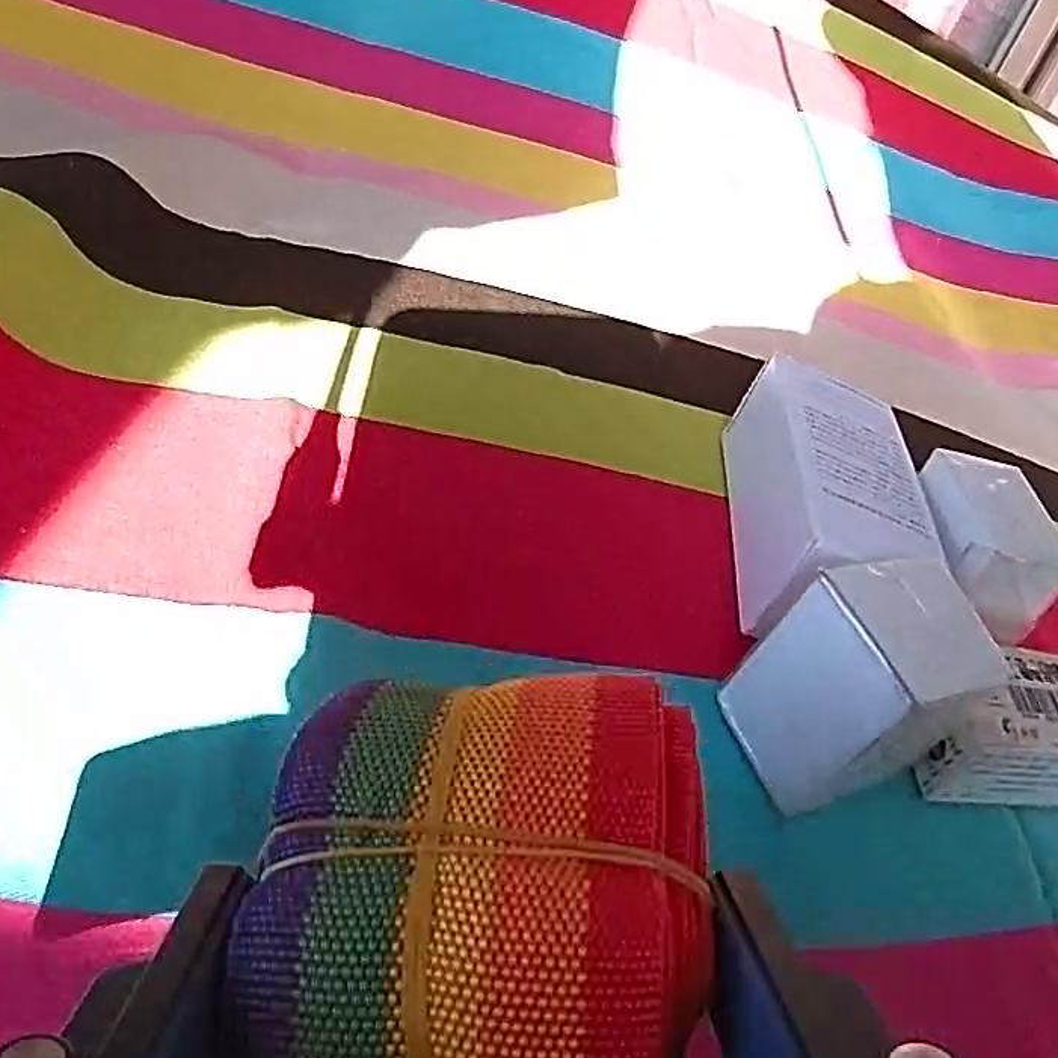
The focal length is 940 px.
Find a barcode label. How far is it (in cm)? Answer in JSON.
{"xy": [1051, 704], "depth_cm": 20.3}
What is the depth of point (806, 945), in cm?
17.1
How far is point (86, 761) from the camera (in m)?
0.15
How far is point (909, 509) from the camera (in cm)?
21.6
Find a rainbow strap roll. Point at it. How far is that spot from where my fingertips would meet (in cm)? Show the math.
Where the fingertips would meet: pixel (476, 892), depth ≈ 13.1 cm
Rainbow strap roll: pixel (471, 936), depth ≈ 9.8 cm
Ahead = object depth − fingertip depth = 9.8 − 13.1 = -3.3 cm
Right of the fingertips ≈ 0.0 cm
Down from the fingertips ≈ -0.4 cm
Distance = √(ahead² + right² + down²) = √((-3.3)² + 0.0² + (-0.4)²) = 3.3 cm
